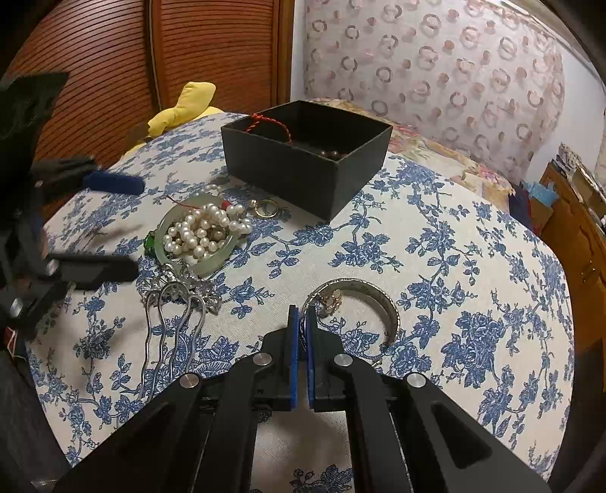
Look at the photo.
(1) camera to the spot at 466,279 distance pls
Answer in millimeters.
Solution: Around 159 millimeters.
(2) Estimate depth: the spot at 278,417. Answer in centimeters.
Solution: Around 10.2 centimeters.
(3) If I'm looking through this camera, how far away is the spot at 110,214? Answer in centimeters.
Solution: Around 19.9 centimeters.
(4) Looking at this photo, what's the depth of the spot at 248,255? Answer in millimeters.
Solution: Around 169 millimeters.
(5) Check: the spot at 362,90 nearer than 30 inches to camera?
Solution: No.
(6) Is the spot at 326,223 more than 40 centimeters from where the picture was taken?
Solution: No.
